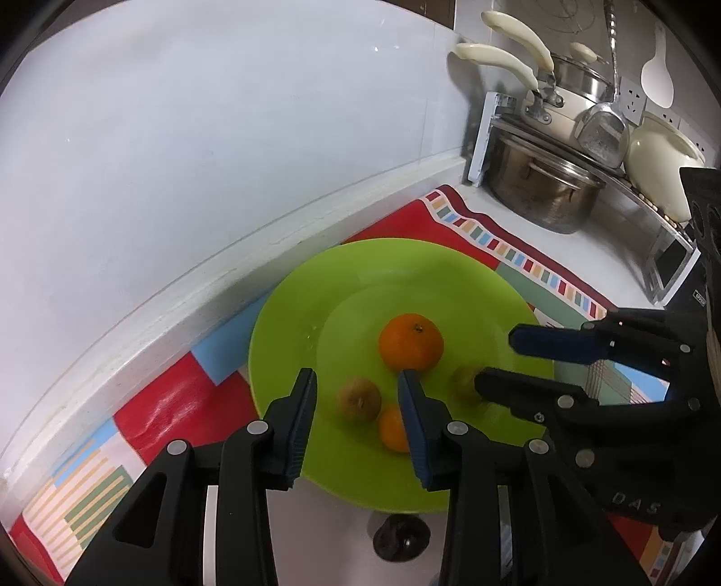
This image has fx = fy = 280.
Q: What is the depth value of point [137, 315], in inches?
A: Approximately 5.4 in
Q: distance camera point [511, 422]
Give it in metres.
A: Approximately 0.147 m
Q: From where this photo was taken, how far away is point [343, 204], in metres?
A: Approximately 0.237 m
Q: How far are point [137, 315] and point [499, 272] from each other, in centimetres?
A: Approximately 31.6 cm
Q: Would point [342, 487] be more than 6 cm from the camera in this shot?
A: Yes
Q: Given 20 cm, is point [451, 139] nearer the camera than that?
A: No
